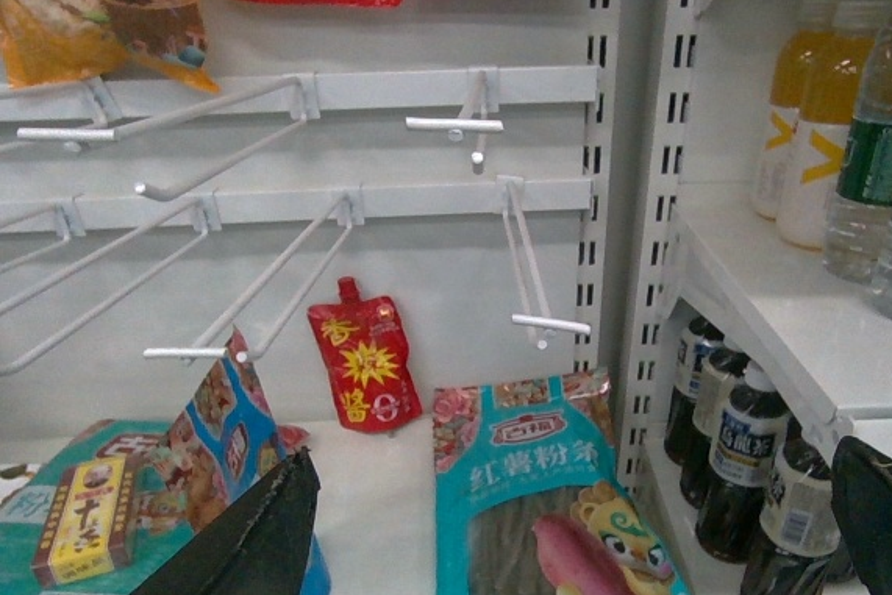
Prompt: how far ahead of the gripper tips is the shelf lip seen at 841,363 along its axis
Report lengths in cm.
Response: approx. 23 centimeters

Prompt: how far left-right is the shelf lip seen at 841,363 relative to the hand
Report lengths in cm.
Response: 18 centimeters right

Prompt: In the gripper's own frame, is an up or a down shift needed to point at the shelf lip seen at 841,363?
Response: down

